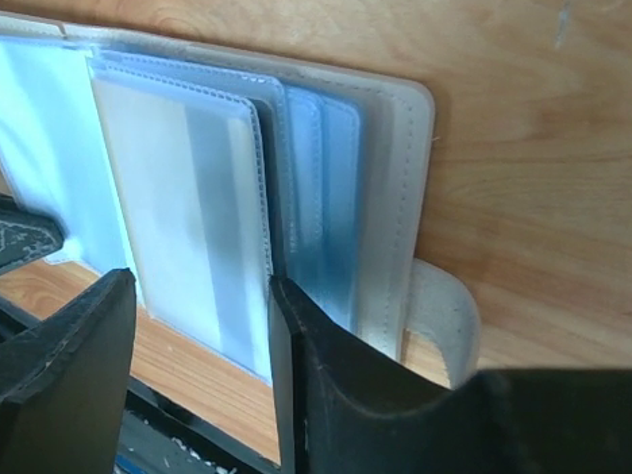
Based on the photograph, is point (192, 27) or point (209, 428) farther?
point (209, 428)

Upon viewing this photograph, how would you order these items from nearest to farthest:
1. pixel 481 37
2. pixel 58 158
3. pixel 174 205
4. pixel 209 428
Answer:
pixel 481 37 < pixel 174 205 < pixel 58 158 < pixel 209 428

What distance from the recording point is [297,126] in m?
0.124

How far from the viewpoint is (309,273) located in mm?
144

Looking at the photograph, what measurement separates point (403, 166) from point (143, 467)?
278mm

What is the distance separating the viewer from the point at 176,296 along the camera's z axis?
0.598 feet

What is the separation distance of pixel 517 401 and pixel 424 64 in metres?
0.084

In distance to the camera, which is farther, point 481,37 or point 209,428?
point 209,428

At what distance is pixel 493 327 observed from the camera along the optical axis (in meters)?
0.135

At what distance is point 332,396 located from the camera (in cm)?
7.4

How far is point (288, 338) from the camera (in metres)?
0.103

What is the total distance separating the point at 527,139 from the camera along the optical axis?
0.352 feet

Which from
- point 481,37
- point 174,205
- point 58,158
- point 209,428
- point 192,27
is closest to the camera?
point 481,37

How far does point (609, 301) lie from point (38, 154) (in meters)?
0.166

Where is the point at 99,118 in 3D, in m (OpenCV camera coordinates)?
(-0.061, -0.034, 0.155)

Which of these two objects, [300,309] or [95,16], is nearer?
[300,309]

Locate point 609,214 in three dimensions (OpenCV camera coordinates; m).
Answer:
(0.049, -0.004, 0.108)

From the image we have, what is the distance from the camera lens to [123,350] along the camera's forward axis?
12.8 cm

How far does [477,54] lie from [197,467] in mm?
242

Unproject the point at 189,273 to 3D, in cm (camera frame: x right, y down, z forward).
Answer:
(-3.8, 1.1, 17.0)

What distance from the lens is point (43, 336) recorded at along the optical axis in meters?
0.094
